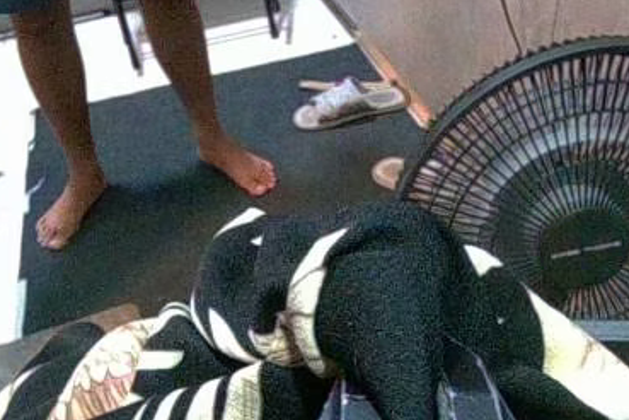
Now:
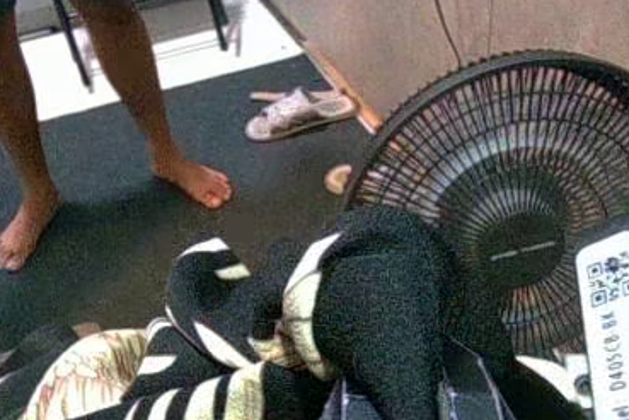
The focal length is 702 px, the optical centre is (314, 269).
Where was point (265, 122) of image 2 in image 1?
[313, 111]
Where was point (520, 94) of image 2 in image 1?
[584, 84]
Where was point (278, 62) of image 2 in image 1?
[329, 51]
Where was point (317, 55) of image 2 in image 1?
[369, 45]
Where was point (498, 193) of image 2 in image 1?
[560, 189]
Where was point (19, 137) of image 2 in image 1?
[68, 118]
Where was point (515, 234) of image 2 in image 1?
[579, 233]
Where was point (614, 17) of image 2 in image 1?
out of view
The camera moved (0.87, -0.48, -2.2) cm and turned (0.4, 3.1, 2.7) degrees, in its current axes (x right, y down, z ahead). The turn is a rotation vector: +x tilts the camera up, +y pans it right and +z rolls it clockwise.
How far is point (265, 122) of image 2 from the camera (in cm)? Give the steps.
Match in image 1: (313, 111)
Lens distortion: small
With the camera's turn undone = (313, 111) rotated by (-0.4, -3.1, -2.7) degrees = (268, 117)
Shift in y = 117 - 122 = -5 px, too small to triangulate
Estimated depth ≈ 136.1 cm
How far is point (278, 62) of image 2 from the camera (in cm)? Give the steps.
Match in image 1: (329, 51)
Lens distortion: small
With the camera's turn undone = (329, 51) rotated by (-0.4, -3.1, -2.7) degrees = (281, 57)
Shift in y = 57 - 62 = -5 px, too small to triangulate
Estimated depth ≈ 154.7 cm
